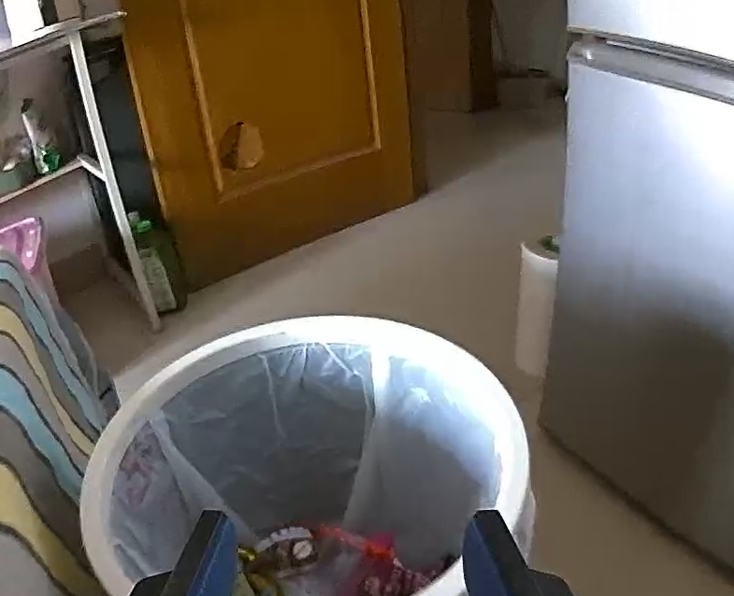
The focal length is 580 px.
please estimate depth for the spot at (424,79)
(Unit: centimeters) Looks like 265.5 centimetres.
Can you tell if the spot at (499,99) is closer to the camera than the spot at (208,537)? no
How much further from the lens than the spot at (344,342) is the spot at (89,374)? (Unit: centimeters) 25.4 centimetres more distance.
